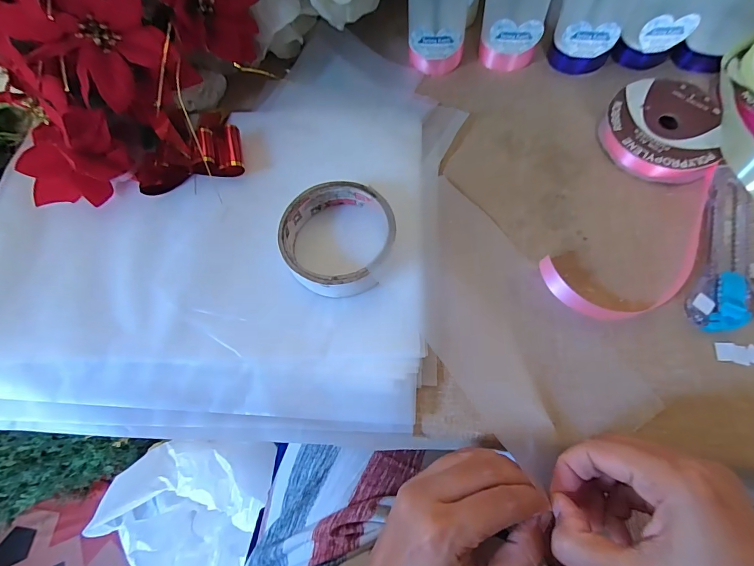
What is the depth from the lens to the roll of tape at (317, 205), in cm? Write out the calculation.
Opposite edges: (277, 239), (395, 239)
Physical size across the view ≈ 8.9 cm
Size in the image = 395 - 277 = 118 px
Focal length ≈ 380 px
Distance from the camera = focal length · physical size / size in the image = 380 · 8.9 / 118 = 28.7 cm
